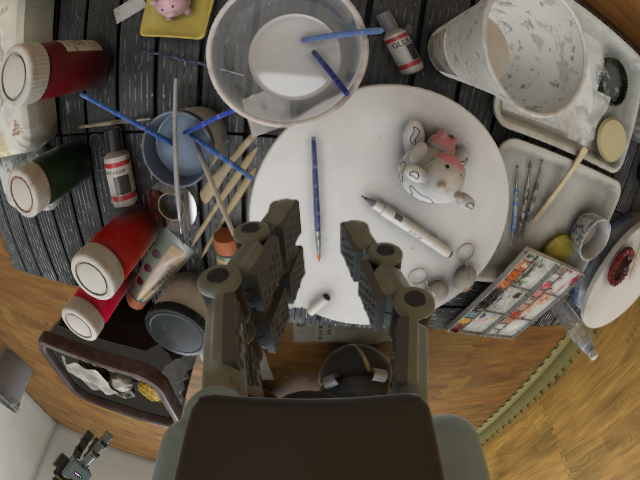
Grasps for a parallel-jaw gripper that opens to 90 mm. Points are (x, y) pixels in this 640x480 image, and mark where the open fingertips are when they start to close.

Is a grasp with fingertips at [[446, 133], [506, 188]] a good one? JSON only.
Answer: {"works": false, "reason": "misses"}

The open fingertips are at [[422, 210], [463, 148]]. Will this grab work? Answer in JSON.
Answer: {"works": true}

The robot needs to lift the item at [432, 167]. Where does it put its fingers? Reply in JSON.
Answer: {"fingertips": [[387, 176], [470, 163]]}

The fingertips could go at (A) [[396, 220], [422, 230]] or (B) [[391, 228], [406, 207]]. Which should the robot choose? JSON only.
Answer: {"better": "B", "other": "too_narrow"}

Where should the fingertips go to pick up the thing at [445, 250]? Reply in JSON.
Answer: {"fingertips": [[399, 237], [419, 213]]}

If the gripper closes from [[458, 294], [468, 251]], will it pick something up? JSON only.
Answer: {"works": true}

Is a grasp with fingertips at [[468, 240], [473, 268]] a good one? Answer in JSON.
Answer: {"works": false, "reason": "finger_hits_object"}

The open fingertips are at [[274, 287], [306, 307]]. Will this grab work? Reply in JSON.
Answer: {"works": false, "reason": "finger_hits_object"}

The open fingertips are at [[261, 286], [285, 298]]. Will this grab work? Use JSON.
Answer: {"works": false, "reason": "misses"}

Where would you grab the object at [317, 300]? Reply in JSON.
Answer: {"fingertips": [[307, 295], [328, 308]]}

